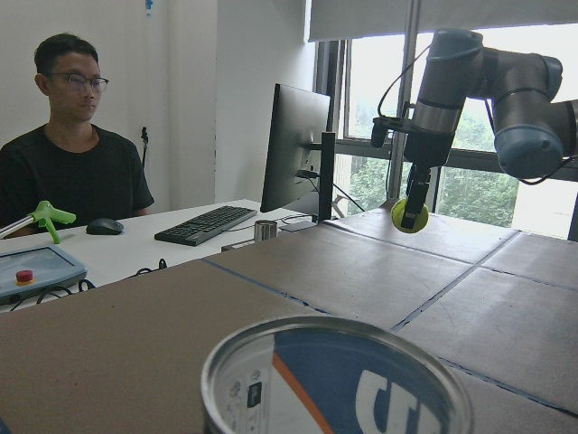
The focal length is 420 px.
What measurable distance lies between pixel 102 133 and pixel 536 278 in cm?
136.8

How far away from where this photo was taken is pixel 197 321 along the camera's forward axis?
1.889 ft

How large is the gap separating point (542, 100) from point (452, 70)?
0.423ft

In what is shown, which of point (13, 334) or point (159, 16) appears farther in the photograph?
point (159, 16)

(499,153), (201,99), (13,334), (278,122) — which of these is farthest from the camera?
(201,99)

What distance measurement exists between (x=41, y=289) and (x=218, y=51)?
72.37 inches

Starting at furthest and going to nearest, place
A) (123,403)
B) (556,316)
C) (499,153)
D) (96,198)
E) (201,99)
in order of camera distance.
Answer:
(201,99)
(96,198)
(556,316)
(499,153)
(123,403)

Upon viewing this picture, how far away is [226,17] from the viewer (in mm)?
2326

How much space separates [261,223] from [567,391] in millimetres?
696

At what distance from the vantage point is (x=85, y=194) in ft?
4.535

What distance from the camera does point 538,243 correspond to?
1.061 metres

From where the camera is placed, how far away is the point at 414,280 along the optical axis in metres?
0.768

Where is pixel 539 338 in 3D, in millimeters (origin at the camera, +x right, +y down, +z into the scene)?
(348, 166, 582)

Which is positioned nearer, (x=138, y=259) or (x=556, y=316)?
(x=556, y=316)

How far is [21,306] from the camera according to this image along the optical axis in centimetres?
78.8

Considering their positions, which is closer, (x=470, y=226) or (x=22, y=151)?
(x=470, y=226)

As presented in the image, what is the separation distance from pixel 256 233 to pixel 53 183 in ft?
2.414

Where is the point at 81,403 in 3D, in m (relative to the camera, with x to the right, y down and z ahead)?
(-0.201, 0.178, 0.405)

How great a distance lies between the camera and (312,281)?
2.430 ft

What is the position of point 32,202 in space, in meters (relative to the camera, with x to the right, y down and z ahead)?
(-0.796, -0.051, 1.301)

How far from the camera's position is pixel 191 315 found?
592 mm

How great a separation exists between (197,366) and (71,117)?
1143 mm

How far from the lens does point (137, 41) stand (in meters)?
2.498
